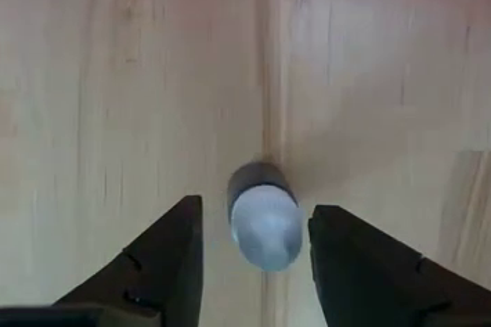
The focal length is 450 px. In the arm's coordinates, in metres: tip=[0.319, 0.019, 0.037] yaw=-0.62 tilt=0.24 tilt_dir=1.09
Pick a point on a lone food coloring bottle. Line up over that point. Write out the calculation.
Lone food coloring bottle: at (262, 221)
Where the gripper would land: (262, 217)
Gap right in the image ~ 0.000 m
Gap up in the image ~ 0.001 m
Image right, in the arm's axes = (cos(yaw), sin(yaw)) = (cos(-0.62), sin(-0.62)) = (0.814, -0.581)
Image up, in the arm's axes = (-sin(yaw), cos(yaw)) = (0.581, 0.814)
Move = gap right * image right + gap up * image up = 0.000 * (0.814, -0.581) + 0.001 * (0.581, 0.814) = (0.001, 0.001) m
Target = tip + move = (0.319, 0.019) + (0.001, 0.001) = (0.320, 0.020) m
Distance to move = sqrt(0.001**2 + 0.001**2) = 0.001 m
Already lined up (within 0.02 m)? 0.001 < 0.02, so yes
